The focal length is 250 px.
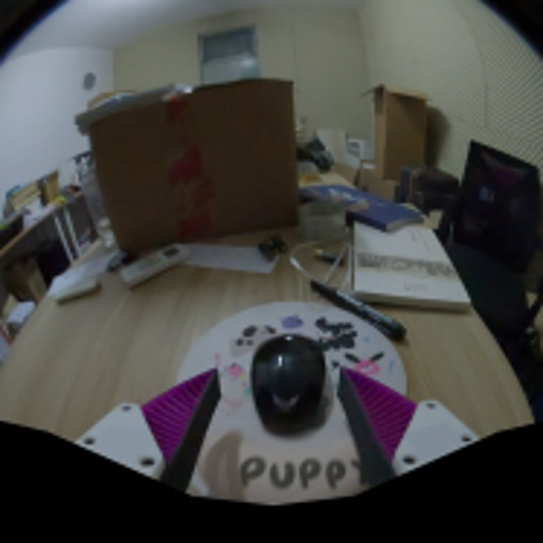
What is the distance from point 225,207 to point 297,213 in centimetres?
15.4

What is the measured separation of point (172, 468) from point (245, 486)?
4.25 inches

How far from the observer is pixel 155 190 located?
17.77 inches

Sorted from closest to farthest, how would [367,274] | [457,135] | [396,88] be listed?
1. [367,274]
2. [457,135]
3. [396,88]

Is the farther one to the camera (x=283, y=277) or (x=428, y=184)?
(x=428, y=184)

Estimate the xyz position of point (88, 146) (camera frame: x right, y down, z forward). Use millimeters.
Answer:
(-2547, -1749, 2482)

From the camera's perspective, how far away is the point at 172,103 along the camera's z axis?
0.367m

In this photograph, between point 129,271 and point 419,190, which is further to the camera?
point 419,190

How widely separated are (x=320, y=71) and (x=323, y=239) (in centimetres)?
369.6

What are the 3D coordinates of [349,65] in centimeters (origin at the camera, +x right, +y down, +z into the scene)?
(114.6, -305.4, 264.8)

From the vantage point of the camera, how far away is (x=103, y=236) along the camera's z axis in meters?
0.586

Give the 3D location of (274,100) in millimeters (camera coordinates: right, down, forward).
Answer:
(5, -321, 397)

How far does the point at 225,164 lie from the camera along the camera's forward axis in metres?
0.449

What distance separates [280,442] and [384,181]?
213.6cm

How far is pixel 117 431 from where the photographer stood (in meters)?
0.071

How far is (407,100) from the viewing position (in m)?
1.419

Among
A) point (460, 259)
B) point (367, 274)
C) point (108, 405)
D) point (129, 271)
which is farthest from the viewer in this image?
point (460, 259)

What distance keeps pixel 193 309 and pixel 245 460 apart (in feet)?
0.747

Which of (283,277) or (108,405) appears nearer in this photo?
(108,405)

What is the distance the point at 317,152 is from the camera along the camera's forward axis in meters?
1.054

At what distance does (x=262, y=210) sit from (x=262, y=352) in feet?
1.169

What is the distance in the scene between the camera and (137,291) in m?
0.387

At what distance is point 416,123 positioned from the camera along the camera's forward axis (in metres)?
1.519
